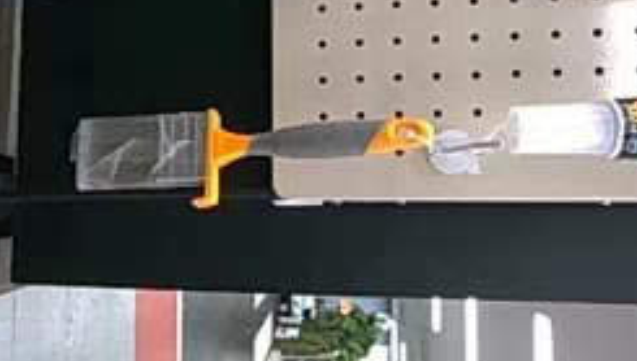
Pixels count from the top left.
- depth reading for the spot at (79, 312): 1555 mm.
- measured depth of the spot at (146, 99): 499 mm.
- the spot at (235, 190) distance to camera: 446 mm.
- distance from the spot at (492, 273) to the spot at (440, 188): 114 mm.
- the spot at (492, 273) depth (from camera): 513 mm.
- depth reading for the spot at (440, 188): 446 mm.
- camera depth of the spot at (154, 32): 496 mm.
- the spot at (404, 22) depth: 450 mm.
